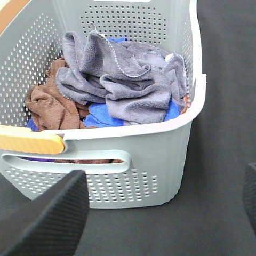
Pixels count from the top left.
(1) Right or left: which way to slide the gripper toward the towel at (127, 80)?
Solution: Hmm, left.
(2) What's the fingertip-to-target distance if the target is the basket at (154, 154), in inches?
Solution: 5.3 in away.
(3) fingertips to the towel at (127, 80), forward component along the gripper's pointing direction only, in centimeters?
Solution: It's 27.9 cm.
